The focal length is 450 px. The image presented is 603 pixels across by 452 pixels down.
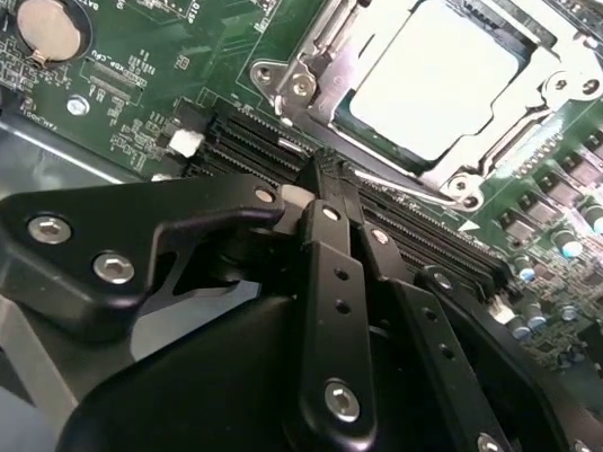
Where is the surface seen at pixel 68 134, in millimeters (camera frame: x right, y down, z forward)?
(-88, -35, 166)

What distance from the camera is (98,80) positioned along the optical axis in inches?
6.03

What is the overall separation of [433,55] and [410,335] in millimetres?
90

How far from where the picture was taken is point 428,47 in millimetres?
134

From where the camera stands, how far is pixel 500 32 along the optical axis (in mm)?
135

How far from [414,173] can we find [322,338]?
0.106 m

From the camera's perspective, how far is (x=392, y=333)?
0.308ft

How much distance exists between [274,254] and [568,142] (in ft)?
0.390

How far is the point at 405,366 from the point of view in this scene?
0.085m

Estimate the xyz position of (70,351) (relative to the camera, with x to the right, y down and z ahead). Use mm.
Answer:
(-34, 18, 66)

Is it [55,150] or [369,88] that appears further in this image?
[55,150]

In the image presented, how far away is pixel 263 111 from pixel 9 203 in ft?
0.330

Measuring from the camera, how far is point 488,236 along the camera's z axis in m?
0.187

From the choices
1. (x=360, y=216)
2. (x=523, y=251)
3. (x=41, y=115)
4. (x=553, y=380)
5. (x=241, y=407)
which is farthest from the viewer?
(x=523, y=251)

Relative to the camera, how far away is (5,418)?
25.0 cm

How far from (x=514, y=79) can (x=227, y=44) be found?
93mm

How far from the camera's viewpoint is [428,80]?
0.462 feet

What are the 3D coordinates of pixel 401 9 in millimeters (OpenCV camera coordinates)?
(30, -64, 129)

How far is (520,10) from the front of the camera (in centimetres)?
13.2

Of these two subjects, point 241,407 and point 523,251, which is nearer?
point 241,407

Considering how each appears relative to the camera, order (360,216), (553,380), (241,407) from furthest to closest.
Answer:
(360,216), (553,380), (241,407)

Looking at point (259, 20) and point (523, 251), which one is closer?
point (259, 20)

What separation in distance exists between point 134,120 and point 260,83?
0.050m
